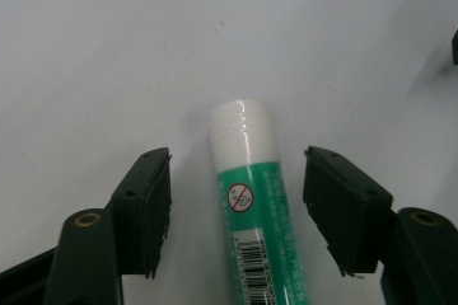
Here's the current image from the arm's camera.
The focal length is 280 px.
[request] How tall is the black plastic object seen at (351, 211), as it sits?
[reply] 1.7 in
